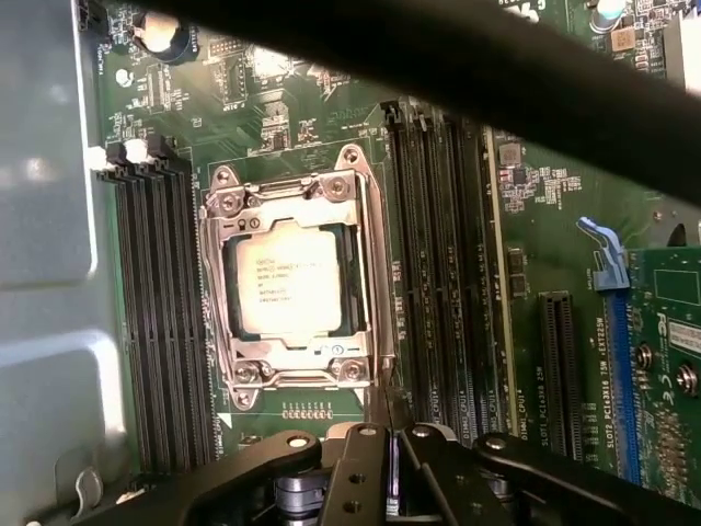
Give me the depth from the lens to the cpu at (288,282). About 166 millimeters.
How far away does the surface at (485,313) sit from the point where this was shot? About 154 millimeters.
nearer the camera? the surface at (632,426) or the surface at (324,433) The surface at (632,426).
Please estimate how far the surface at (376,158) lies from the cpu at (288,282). About 58 millimeters.
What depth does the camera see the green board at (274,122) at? About 174 millimeters.
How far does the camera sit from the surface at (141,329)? About 190 millimeters.
